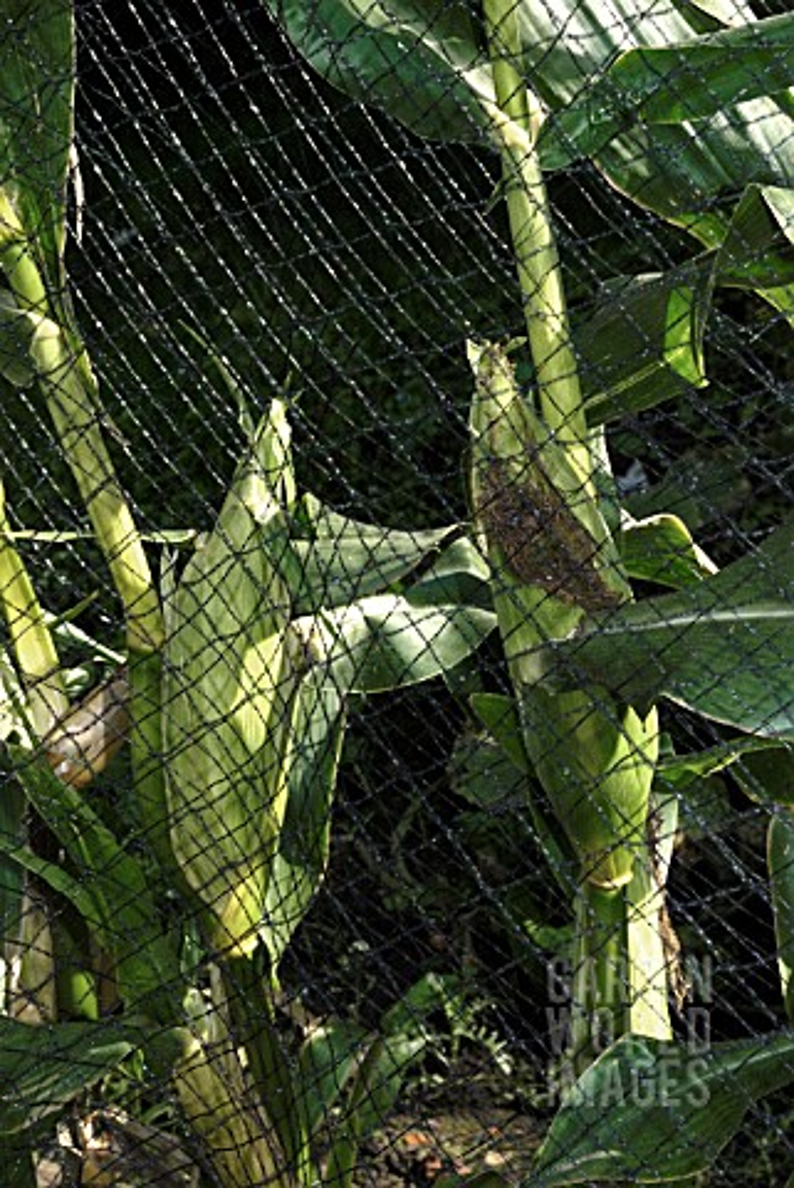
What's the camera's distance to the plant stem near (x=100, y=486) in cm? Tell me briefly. Roughly 122 cm.
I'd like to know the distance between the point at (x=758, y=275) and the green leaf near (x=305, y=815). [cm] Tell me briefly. I get 33 cm.
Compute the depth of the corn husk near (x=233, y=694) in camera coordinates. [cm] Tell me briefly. 120 cm or so.
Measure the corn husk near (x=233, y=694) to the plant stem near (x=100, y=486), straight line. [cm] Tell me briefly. approx 12 cm
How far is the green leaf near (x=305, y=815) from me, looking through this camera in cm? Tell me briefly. 126 cm or so.
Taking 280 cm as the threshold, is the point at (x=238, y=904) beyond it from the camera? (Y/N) N
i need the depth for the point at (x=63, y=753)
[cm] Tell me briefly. I'd estimate 127 cm.
